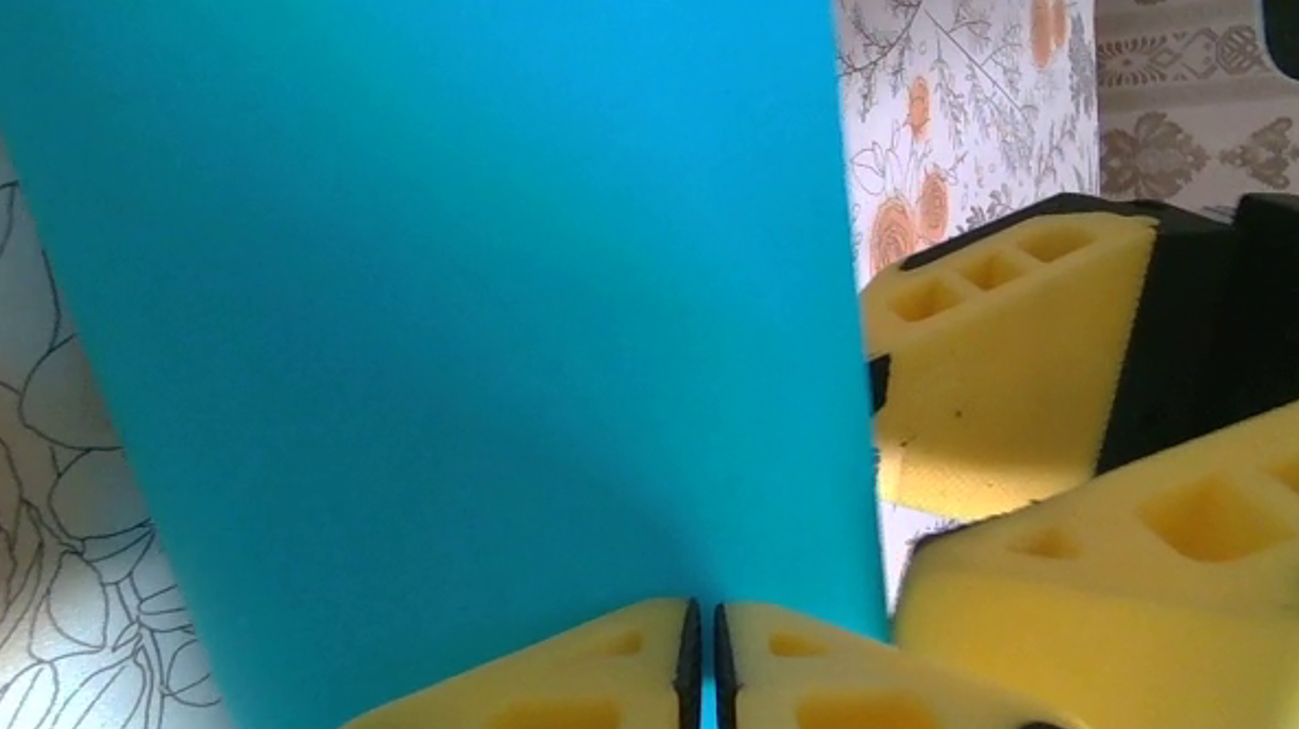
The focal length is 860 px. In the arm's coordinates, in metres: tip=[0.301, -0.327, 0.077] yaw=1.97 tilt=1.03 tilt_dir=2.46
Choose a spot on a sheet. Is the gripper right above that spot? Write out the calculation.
Sheet: pixel (469, 215)
Going straight down, the gripper lands at: (372, 548)
Gap right in the picture ≈ -0.023 m, ignoring height (the point only appears right of the landing spot because of the viewpoint)
Gap up in the picture ≈ 0.046 m
Picture right, in the arm's axes = (cos(yaw), sin(yaw)) = (cos(1.97), sin(1.97)) = (-0.389, 0.921)
Picture up, in the arm's axes = (-sin(yaw), cos(yaw)) = (-0.921, -0.389)
Move = gap right × picture right + gap up × picture up = -0.023 × (-0.389, 0.921) + 0.046 × (-0.921, -0.389) = (-0.033, -0.039) m
Target = tip + move = (0.301, -0.327) + (-0.033, -0.039) = (0.268, -0.366) m
Distance to move = √((-0.033)² + (-0.039)²) = 0.051 m
Lined up (within 0.02 m)? 0.051 ≥ 0.02, so no
